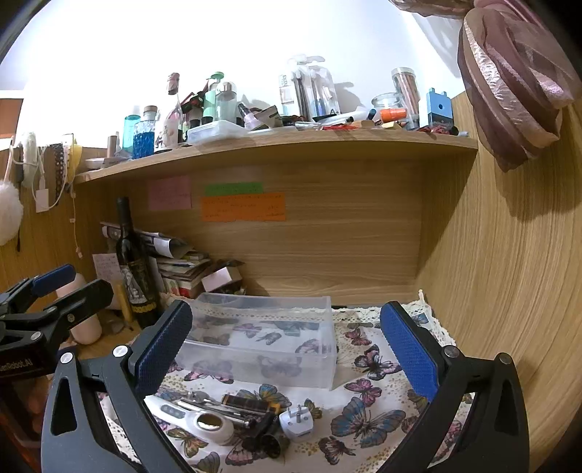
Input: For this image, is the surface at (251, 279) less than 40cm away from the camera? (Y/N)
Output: N
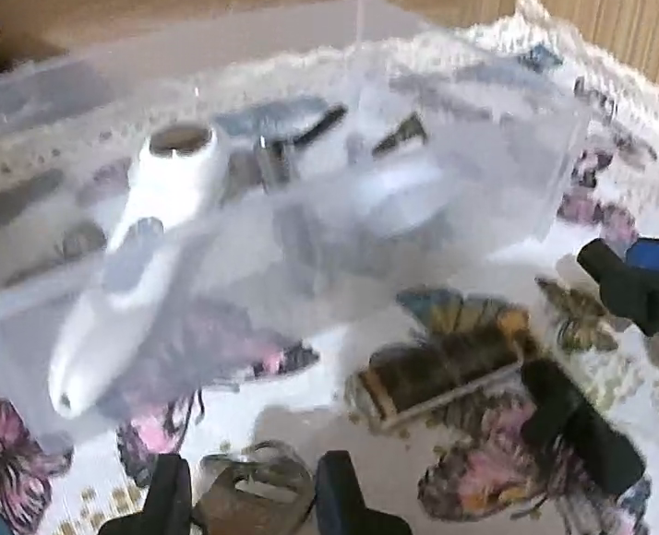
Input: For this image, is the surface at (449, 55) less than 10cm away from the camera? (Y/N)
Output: N
